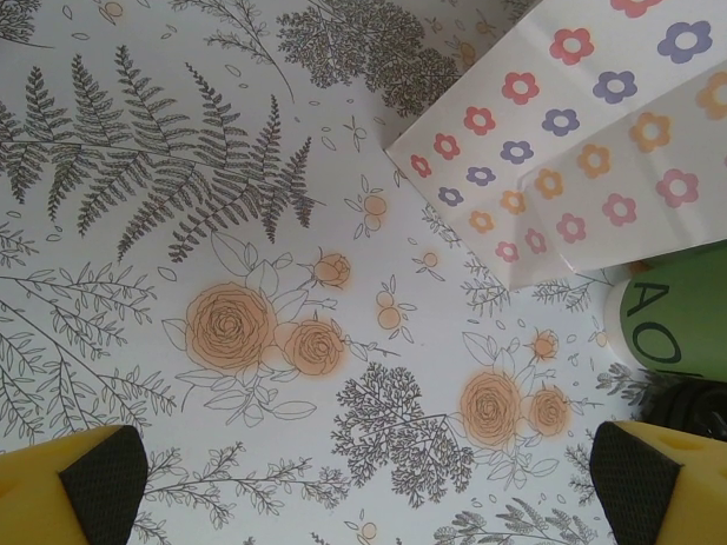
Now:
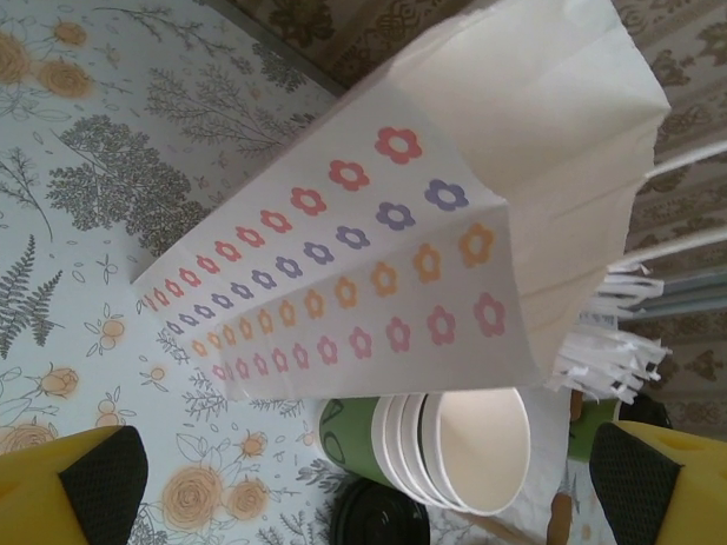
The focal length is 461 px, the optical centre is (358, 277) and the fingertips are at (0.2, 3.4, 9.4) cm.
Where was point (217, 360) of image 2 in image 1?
[508, 234]
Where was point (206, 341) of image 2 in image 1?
[497, 208]
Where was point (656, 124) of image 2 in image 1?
out of view
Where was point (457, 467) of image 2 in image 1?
out of view
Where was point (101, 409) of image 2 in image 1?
[380, 302]
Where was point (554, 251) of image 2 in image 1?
out of view
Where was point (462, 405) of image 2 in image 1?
out of view
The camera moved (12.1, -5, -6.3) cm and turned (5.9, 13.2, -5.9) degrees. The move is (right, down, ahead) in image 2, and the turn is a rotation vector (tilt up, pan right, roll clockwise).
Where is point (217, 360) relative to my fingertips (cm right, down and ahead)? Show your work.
Match in image 1: (508, 234)
Lens distortion: small
With the camera's turn undone = (508, 234) rotated by (-5.9, -13.2, 5.9) degrees = (398, 292)
Parallax in x = 398 - 217 = 181 px
Pixels from centre = 398 - 358 = 40 px
Depth = (focal length * move right - pixels from centre * move ahead) / parallax = (461 * 12.1 - 40 * (-6.3)) / 181 = (5578.1 - (-252)) / 181 = 5830.1 / 181 = 32.2 cm
Right of the camera = (x - centre x) * depth / focal length = (217 - 358) * 32.2 / 461 = -9.8 cm
Down from the camera = (y - centre y) * depth / focal length = (360 - 277) * 32.2 / 461 = 5.8 cm
Offset = (right, down, depth) - fingertips = (-9.8, 5.8, 32.2) - (0.2, 3.4, 9.4) = (-10.0, 2.4, 22.8) cm
Is that point where the fingertips would close? no
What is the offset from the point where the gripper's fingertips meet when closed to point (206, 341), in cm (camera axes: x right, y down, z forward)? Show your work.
Match in image 1: (497, 208)
Lens distortion: small
With the camera's turn undone = (497, 208) rotated by (-5.9, -13.2, 5.9) degrees = (390, 267)
Parallax in x = 390 - 206 = 184 px
Pixels from centre = 390 - 358 = 32 px
Depth = (focal length * move right - pixels from centre * move ahead) / parallax = (461 * 12.1 - 32 * (-6.3)) / 184 = (5578.1 - (-201.6)) / 184 = 5779.7 / 184 = 31.4 cm
Right of the camera = (x - centre x) * depth / focal length = (206 - 358) * 31.4 / 461 = -10.4 cm
Down from the camera = (y - centre y) * depth / focal length = (341 - 277) * 31.4 / 461 = 4.4 cm
Offset = (right, down, depth) - fingertips = (-10.4, 4.4, 31.4) - (0.2, 3.4, 9.4) = (-10.6, 1.0, 22.0) cm
Is that point where the fingertips would close? no
